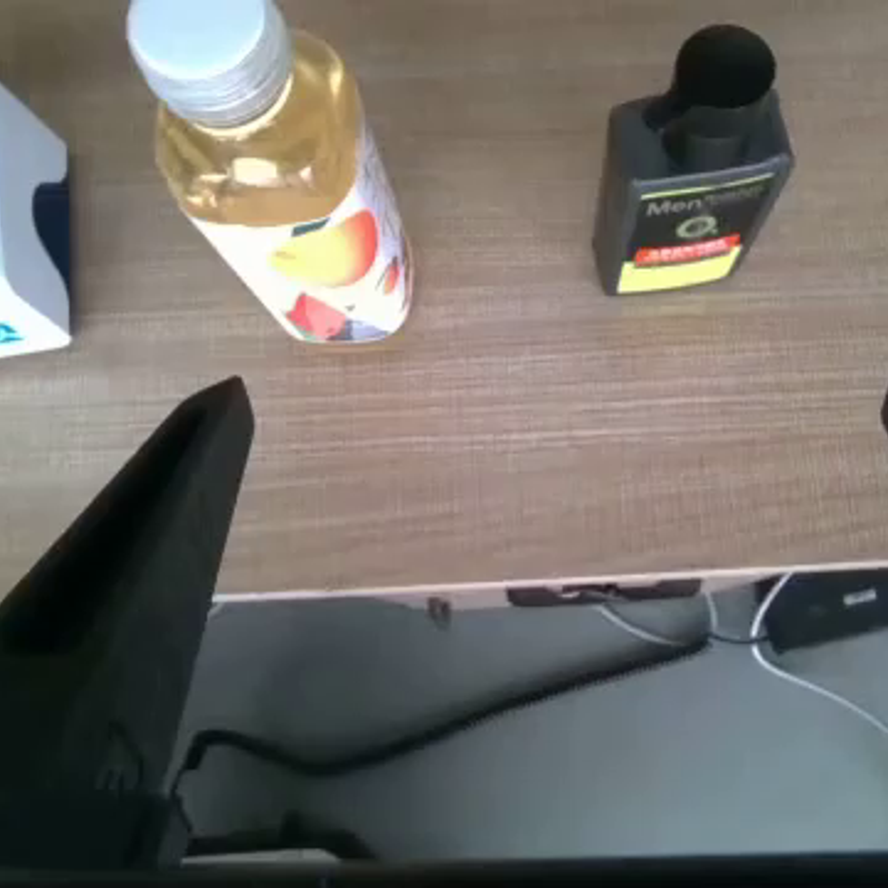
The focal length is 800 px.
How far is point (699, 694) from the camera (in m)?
1.012
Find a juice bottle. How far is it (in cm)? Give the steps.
Position in the image: (270, 183)
Edges: (175, 197), (369, 132)
Apparent span = √((369 − 175)² + (197 − 132)²) = 205 px
Physical span ≈ 6.2 cm
Distance = focal length × physical span / apparent span = 800 × 6.2 / 205 = 24.2 cm
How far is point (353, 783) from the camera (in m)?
0.994
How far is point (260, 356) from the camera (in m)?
0.377
